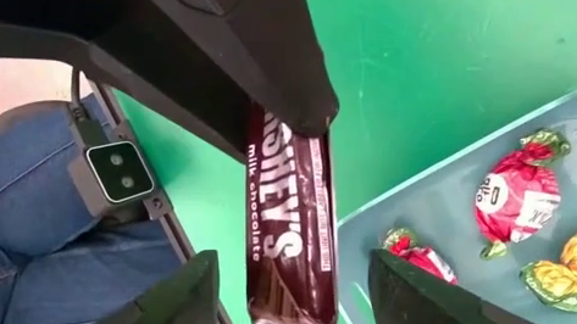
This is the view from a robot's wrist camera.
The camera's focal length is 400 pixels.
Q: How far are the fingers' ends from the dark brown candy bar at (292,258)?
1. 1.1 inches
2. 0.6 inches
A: 2.
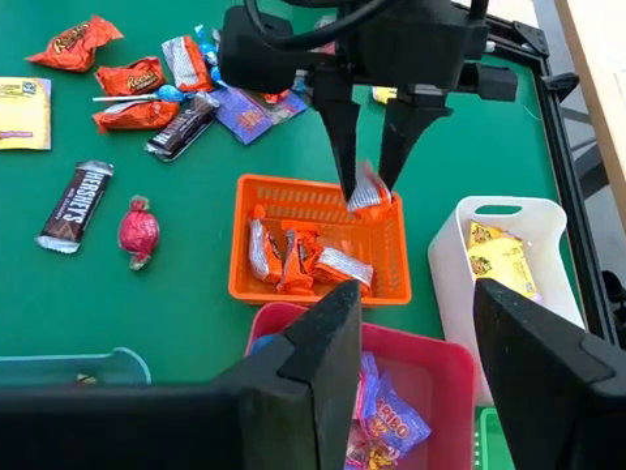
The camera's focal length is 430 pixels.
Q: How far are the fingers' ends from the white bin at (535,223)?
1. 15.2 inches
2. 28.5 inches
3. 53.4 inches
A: 1.
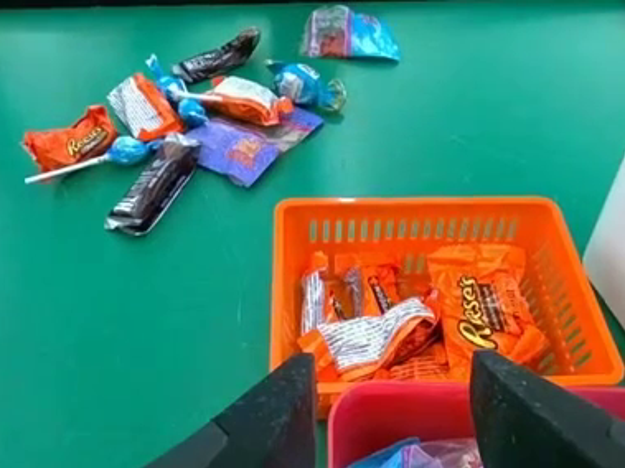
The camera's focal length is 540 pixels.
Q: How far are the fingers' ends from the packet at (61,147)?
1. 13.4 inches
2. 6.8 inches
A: 1.
